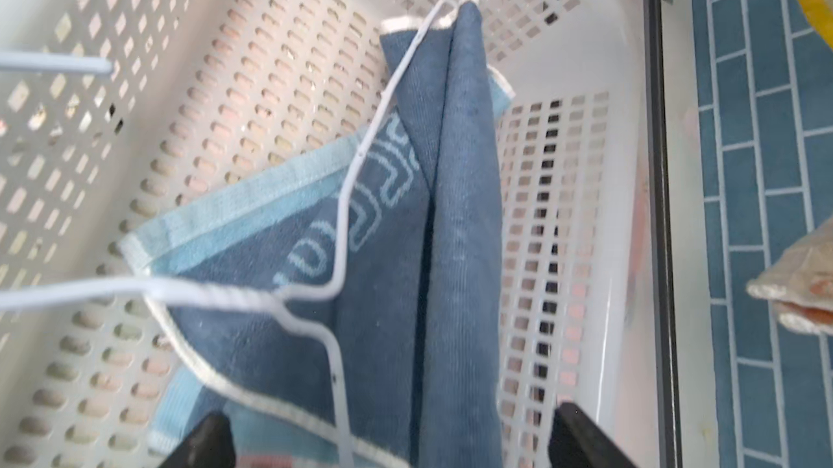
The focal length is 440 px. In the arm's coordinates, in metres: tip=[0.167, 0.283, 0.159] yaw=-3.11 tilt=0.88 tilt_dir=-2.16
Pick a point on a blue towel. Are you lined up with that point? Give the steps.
Blue towel: pixel (453, 244)
Where the gripper would land if lowered vertically: (219, 346)
Error right in the picture ~ 0.097 m
Error up in the picture ~ 0.045 m
Picture right, in the arm's axes = (cos(yaw), sin(yaw)) = (cos(-3.11), sin(-3.11)) = (-1.000, -0.032)
Picture up, in the arm's axes = (-sin(yaw), cos(yaw)) = (0.032, -1.000)
Move = error right * picture right + error up * picture up = 0.097 * (-1.000, -0.032) + 0.045 * (0.032, -1.000) = (-0.096, -0.048) m
New position = tip + move = (0.167, 0.283) + (-0.096, -0.048) = (0.071, 0.235) m
Length of the move = sqrt((-0.096)**2 + (-0.048)**2) = 0.107 m
Lined up (within 0.02 m)? 0.107 >= 0.02, so no
